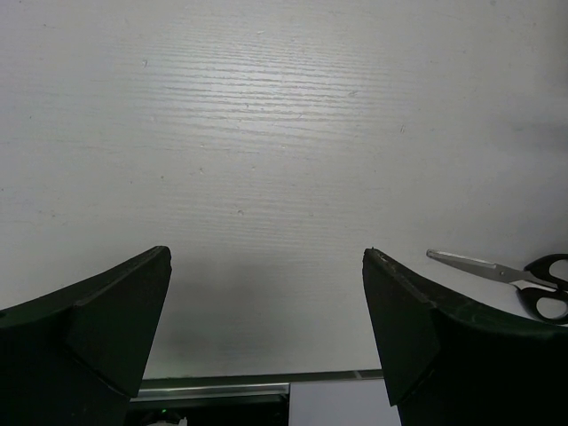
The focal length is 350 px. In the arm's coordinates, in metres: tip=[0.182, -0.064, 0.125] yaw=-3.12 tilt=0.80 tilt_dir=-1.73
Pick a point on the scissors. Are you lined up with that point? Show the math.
Scissors: pixel (535, 284)
Going straight down, the gripper lands at: (244, 223)
Offset right in the picture ≈ 0.254 m
Offset up in the picture ≈ -0.058 m
Picture right, in the arm's axes = (cos(yaw), sin(yaw)) = (cos(-3.12), sin(-3.12)) = (-1.000, -0.022)
Picture up, in the arm's axes = (-sin(yaw), cos(yaw)) = (0.022, -1.000)
Move = offset right × picture right + offset up × picture up = 0.254 × (-1.000, -0.022) + (-0.058) × (0.022, -1.000) = (-0.255, 0.052) m
Target = tip + move = (0.182, -0.064) + (-0.255, 0.052) = (-0.073, -0.012) m
Length of the move = √((-0.255)² + 0.052²) = 0.260 m
Lined up (within 0.02 m)? 0.260 ≥ 0.02, so no
